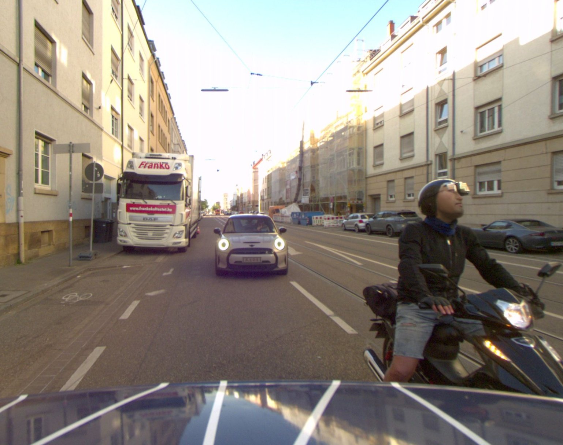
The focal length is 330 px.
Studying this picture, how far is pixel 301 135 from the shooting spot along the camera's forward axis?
150ft

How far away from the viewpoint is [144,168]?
35.9 ft

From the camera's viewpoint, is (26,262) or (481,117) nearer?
(26,262)

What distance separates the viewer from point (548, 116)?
1672cm

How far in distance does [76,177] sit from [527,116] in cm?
2026

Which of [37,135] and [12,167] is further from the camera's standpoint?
[37,135]

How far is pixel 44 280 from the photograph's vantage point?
6.76 meters

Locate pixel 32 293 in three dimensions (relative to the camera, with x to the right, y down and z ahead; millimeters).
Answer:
(-4816, 1383, 5719)

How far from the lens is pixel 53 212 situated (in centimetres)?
1006

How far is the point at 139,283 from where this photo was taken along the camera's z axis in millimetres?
7323

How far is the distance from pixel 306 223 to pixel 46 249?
2974 centimetres

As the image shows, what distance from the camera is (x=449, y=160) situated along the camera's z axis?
22.4 meters

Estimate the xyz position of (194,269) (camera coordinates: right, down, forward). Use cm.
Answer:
(-256, 134, 928)

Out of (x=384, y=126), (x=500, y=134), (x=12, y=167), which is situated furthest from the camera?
(x=384, y=126)

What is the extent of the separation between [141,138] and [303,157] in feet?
84.6

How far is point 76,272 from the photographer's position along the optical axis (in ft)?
25.5

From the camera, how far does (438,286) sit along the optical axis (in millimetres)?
2310

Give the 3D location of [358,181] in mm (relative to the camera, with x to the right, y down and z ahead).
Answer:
(7168, -4058, 34745)

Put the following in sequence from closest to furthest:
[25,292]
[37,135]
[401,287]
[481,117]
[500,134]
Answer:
1. [401,287]
2. [25,292]
3. [37,135]
4. [500,134]
5. [481,117]

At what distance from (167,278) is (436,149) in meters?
21.1

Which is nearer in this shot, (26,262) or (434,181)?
(26,262)

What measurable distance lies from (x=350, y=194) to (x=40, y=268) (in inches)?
1091

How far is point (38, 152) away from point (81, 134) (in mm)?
3279
